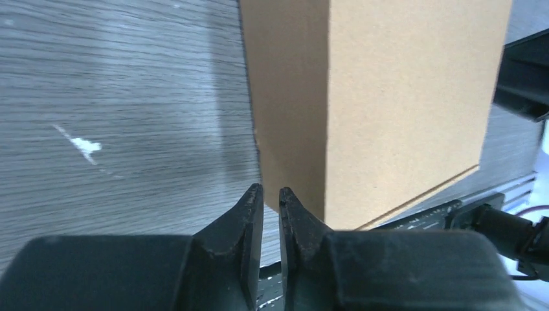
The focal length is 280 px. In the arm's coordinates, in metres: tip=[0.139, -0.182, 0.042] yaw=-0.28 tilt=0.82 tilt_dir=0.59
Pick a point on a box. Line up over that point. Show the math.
Box: pixel (372, 70)
Spot straight below the gripper: (238, 172)
Offset right in the picture: about 0.037 m
Offset up in the picture: about 0.062 m
Picture right, in the arm's axes = (cos(yaw), sin(yaw)) = (cos(-0.28), sin(-0.28)) = (0.961, -0.276)
Picture up, in the arm's axes = (-sin(yaw), cos(yaw)) = (0.276, 0.961)
Move = offset right * picture right + offset up * picture up = 0.037 * (0.961, -0.276) + 0.062 * (0.276, 0.961) = (0.053, 0.049) m
New position = tip + move = (0.139, -0.182) + (0.053, 0.049) = (0.192, -0.133) m
Distance to move = sqrt(0.053^2 + 0.049^2) = 0.072 m
Lined up already (within 0.02 m)? 0.072 >= 0.02, so no
